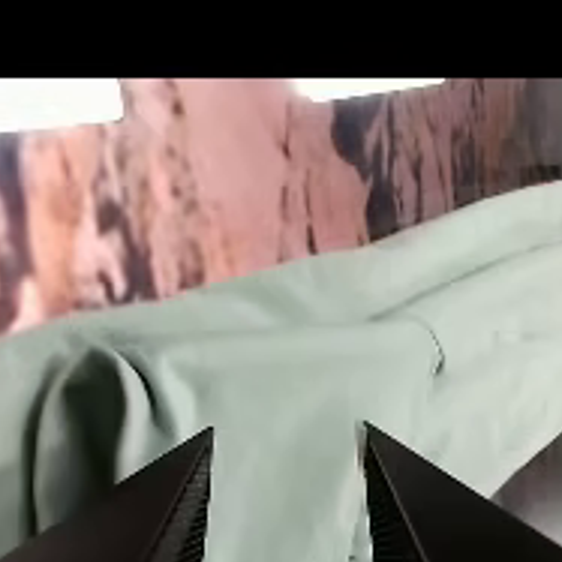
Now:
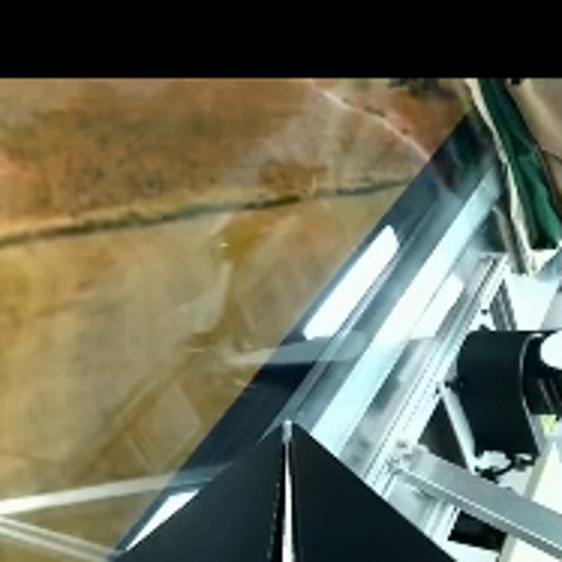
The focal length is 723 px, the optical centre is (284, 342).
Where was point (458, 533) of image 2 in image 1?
out of view
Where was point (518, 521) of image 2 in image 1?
out of view
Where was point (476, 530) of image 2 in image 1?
out of view
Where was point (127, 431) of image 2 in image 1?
out of view
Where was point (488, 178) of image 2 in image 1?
out of view
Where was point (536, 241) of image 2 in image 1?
out of view
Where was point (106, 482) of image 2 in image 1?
out of view
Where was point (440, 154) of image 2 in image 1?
out of view
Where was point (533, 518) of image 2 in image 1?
out of view
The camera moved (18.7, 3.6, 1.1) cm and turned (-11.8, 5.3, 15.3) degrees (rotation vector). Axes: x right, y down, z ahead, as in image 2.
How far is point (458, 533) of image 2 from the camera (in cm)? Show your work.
Match in image 1: out of view, so can't triangulate
Depth by eye: about 83.3 cm
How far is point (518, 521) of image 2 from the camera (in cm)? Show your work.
Match in image 1: out of view, so can't triangulate
Depth by eye: about 57.3 cm
